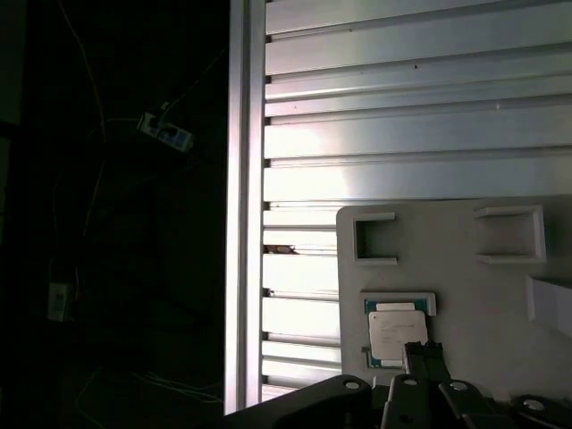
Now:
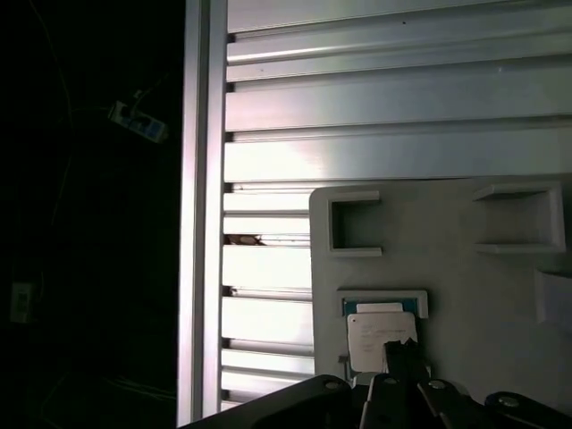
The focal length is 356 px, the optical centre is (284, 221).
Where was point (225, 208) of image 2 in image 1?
[265, 223]
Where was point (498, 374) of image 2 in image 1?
[495, 363]
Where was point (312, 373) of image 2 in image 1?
[339, 361]
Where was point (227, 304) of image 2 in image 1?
[266, 303]
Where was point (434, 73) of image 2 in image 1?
[441, 110]
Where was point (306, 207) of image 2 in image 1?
[333, 223]
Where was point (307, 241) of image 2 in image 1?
[334, 251]
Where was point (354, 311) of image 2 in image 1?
[374, 309]
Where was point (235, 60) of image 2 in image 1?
[272, 98]
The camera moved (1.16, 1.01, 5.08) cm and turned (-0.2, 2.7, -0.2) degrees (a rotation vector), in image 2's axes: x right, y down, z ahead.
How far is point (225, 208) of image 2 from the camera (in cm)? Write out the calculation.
In image 1: (265, 223)
Lens distortion: small
Corrected for the turn = (265, 223) rotated by (0.2, -2.7, 0.2) degrees = (248, 222)
Disparity in x = 248 - 225 = 23 px
Pixels from centre = 248 - 284 = -36 px
Depth = (focal length * move right - pixels from centre * move ahead) / disparity = (356 * 1.16 - (-36) * 5.08) / 23 = (412.96 - (-182.88)) / 23 = 595.84 / 23 = 25.9 cm
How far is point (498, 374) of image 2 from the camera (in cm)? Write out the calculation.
In image 1: (495, 363)
Lens distortion: small
Corrected for the turn = (495, 363) rotated by (0.2, -2.7, 0.2) degrees = (472, 359)
Disparity in x = 472 - 498 = -26 px
Pixels from centre = 472 - 284 = 188 px
Depth = (focal length * move right - pixels from centre * move ahead) / disparity = (356 * 1.16 - 188 * 5.08) / (-26) = (412.96 - 955.04) / (-26) = -542.08 / (-26) = 20.8 cm
